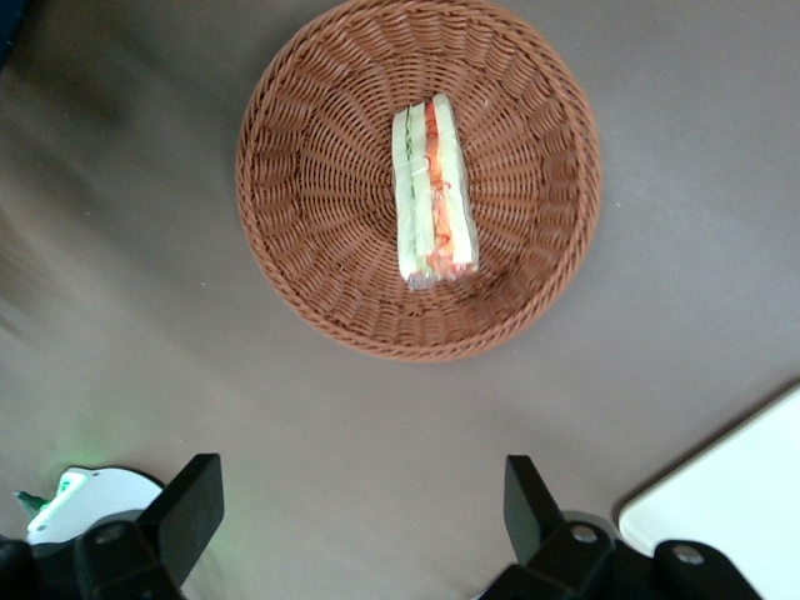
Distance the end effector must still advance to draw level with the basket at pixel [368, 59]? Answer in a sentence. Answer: Along where the gripper points, the separation between its tips and the basket is 269mm.
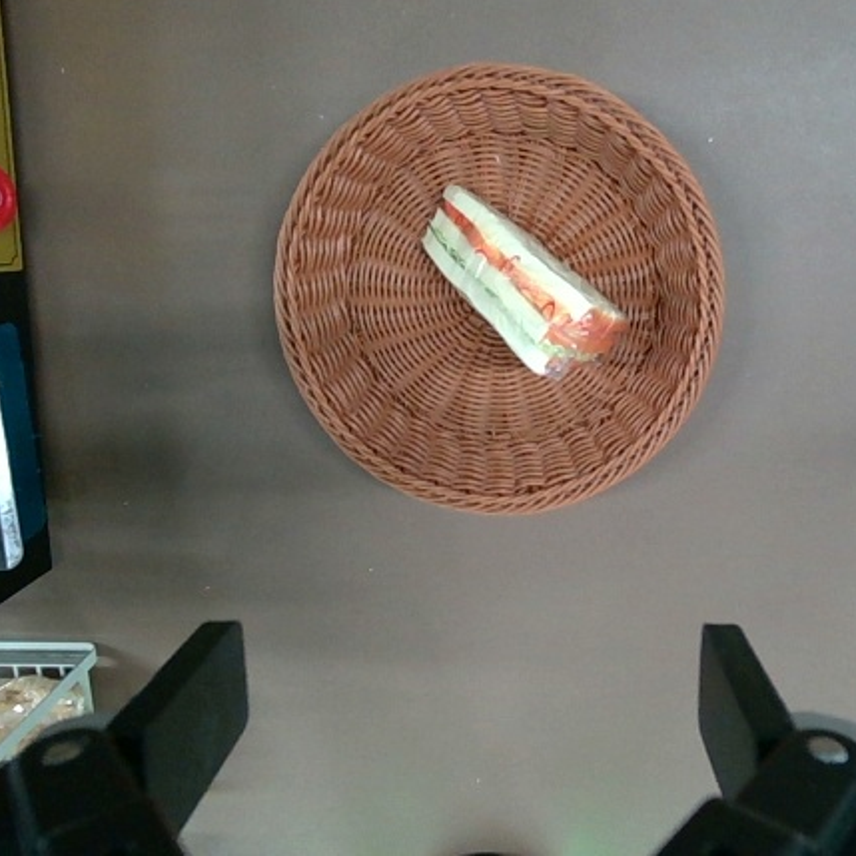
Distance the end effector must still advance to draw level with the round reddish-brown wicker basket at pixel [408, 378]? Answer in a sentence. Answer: Along where the gripper points, the separation between its tips and the round reddish-brown wicker basket is 402mm.
